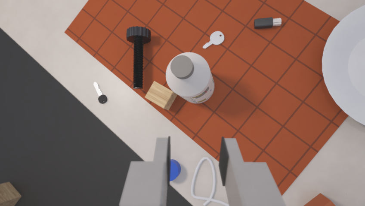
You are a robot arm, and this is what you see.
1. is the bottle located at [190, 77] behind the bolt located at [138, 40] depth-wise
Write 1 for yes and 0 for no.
0
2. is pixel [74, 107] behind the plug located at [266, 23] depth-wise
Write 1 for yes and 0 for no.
1
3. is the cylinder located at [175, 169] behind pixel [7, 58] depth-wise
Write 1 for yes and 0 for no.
0
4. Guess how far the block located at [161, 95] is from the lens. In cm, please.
approximately 42.9 centimeters
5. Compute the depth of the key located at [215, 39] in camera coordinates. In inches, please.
approximately 17.9 inches
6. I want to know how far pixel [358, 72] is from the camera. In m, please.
approximately 0.398 meters
